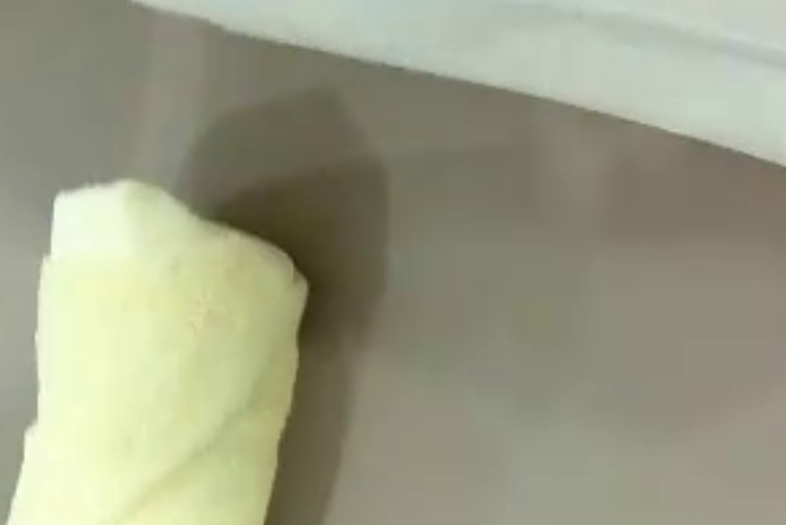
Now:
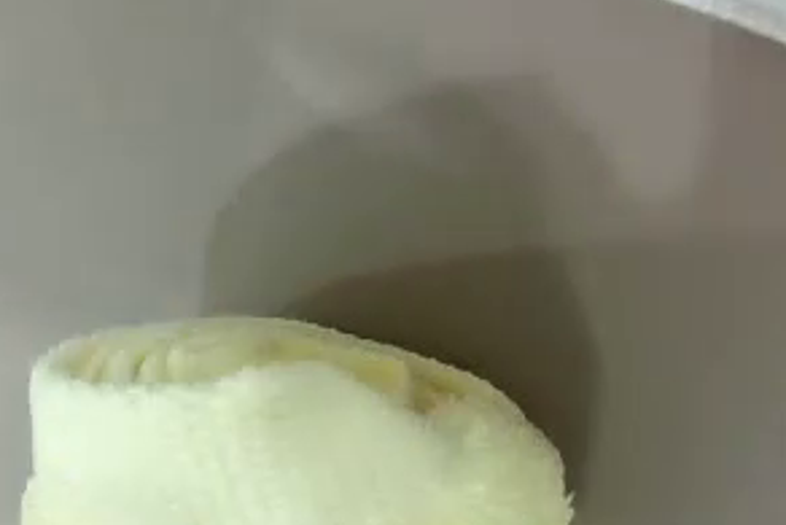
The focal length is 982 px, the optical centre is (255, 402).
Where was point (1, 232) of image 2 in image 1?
[45, 202]
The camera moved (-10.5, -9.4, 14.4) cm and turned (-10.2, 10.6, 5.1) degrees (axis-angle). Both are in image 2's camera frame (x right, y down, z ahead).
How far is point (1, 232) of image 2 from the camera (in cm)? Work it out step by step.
Match in image 1: (45, 202)
Lens distortion: too large to triangulate
Depth by eye ≈ 17.7 cm
